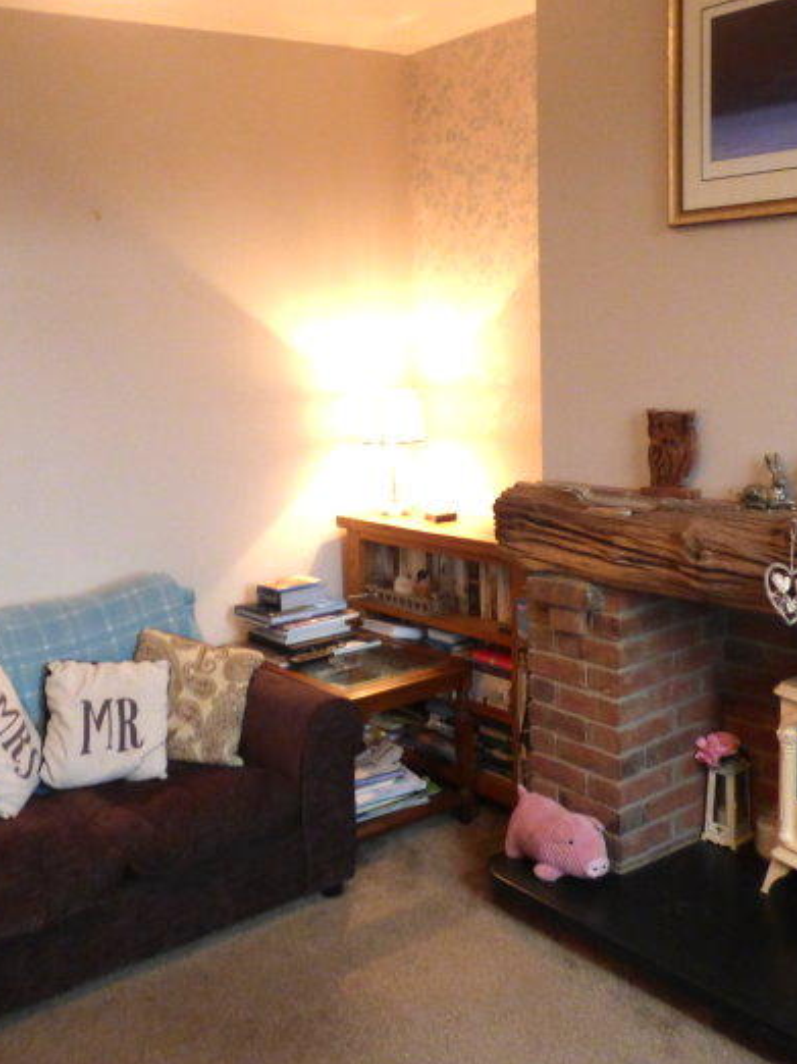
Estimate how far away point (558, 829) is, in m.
2.87
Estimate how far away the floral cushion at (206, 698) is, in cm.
308.3
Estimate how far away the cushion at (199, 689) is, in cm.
308.3
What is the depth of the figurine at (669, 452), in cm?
267.6
